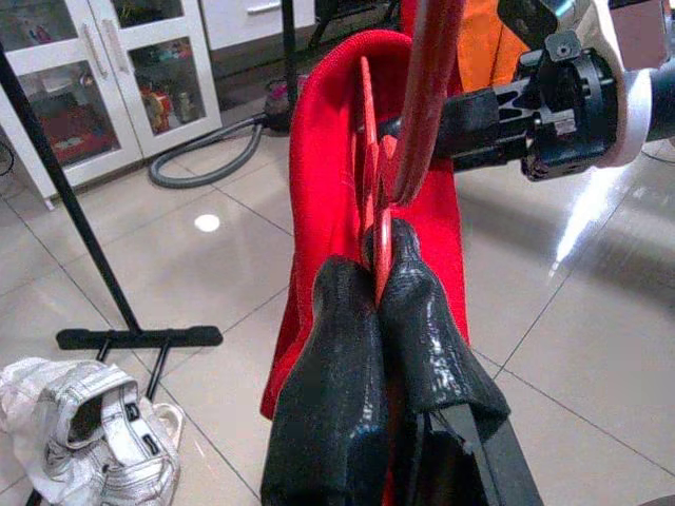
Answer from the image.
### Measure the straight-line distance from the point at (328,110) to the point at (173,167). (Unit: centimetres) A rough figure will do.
154 centimetres.

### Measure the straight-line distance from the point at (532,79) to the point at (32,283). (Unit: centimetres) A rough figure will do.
132 centimetres.

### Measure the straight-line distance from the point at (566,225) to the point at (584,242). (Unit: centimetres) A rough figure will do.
9 centimetres.

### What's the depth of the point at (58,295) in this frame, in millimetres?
1106 millimetres.

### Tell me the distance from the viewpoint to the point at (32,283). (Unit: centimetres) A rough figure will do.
114 centimetres.

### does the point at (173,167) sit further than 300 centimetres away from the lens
No.

